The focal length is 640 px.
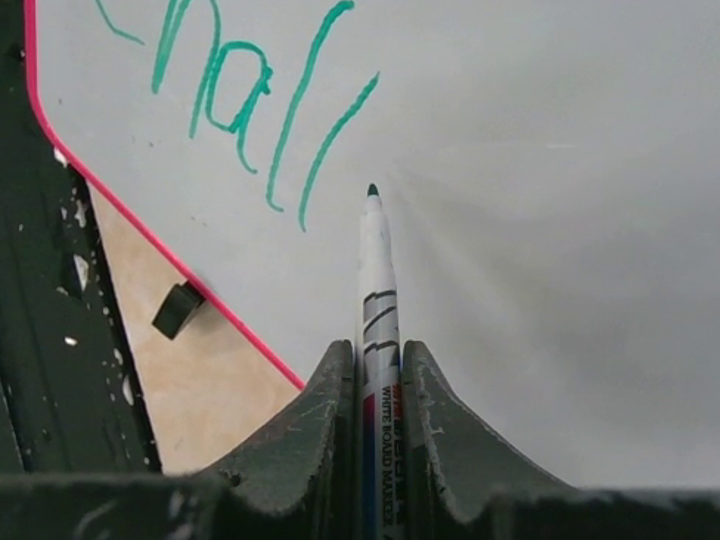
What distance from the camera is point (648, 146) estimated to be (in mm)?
144

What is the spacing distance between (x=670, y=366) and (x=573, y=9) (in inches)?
3.85

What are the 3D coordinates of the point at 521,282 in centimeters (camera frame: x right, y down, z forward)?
(4.8, 0.4, 18.7)

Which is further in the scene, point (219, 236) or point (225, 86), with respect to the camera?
point (219, 236)

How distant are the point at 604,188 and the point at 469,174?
1.49 inches

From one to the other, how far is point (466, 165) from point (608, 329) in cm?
6.1

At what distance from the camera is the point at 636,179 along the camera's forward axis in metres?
0.150

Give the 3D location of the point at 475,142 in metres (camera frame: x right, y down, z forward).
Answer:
(0.032, -0.035, 0.172)

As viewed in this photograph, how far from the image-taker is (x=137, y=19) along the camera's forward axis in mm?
230

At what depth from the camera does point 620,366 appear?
181 millimetres

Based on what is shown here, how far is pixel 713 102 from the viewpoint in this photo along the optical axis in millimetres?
132

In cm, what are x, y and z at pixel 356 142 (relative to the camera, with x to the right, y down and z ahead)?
(-0.1, -3.9, 19.7)

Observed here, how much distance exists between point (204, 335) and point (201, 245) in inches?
2.47

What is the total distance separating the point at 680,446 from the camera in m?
0.181

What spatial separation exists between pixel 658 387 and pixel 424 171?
0.300 ft

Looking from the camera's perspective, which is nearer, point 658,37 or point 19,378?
point 658,37

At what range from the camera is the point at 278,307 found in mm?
271

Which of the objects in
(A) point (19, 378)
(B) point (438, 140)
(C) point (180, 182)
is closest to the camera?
(B) point (438, 140)

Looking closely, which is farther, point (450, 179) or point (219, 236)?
point (219, 236)

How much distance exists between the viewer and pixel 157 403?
0.328 meters

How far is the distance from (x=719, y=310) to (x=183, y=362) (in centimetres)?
25.1

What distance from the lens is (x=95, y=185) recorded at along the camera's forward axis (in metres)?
0.312

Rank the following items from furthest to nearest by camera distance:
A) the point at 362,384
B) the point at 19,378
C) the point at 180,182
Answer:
the point at 19,378 → the point at 180,182 → the point at 362,384
